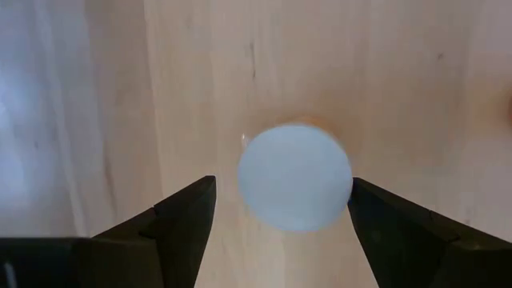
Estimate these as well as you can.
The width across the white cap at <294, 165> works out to 4.2 centimeters.
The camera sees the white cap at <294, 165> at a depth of 9.6 centimeters.
